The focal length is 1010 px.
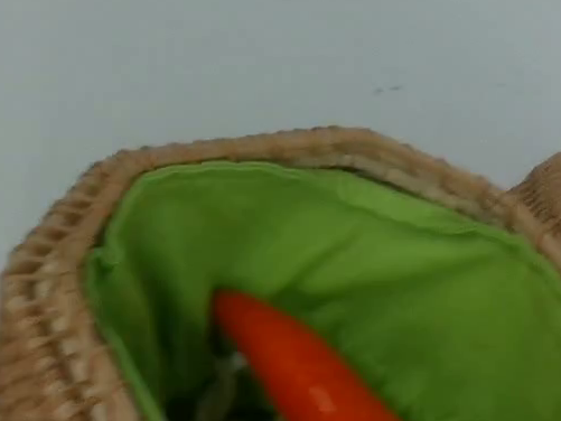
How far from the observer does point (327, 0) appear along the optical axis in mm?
608

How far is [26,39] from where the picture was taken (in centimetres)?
51.6

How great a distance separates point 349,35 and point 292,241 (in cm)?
28.3

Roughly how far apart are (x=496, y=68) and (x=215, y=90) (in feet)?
0.585

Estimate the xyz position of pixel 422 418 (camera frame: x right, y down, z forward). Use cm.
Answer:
(5.0, 7.3, 35.4)

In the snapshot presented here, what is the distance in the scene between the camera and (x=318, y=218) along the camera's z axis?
32.7 cm

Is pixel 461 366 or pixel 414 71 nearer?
pixel 461 366

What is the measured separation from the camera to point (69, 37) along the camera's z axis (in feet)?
1.726

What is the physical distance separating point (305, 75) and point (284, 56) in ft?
0.055

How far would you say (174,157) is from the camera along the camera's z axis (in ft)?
0.973

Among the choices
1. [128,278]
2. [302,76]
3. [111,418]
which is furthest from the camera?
[302,76]

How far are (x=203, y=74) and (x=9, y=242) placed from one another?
0.154m

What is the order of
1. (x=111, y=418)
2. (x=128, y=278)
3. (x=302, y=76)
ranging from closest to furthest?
(x=111, y=418)
(x=128, y=278)
(x=302, y=76)

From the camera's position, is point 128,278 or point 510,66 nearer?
point 128,278

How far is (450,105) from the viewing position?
0.566 meters

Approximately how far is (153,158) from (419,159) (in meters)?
0.088

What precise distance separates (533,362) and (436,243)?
0.048 m

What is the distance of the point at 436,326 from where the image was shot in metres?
0.341

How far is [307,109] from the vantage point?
533mm

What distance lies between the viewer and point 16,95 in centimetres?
48.6

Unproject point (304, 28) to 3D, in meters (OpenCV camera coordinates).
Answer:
(0.013, -0.102, 0.583)

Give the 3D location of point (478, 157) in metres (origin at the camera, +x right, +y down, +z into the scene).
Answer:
(0.104, -0.028, 0.541)

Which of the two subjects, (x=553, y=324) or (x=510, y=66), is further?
(x=510, y=66)
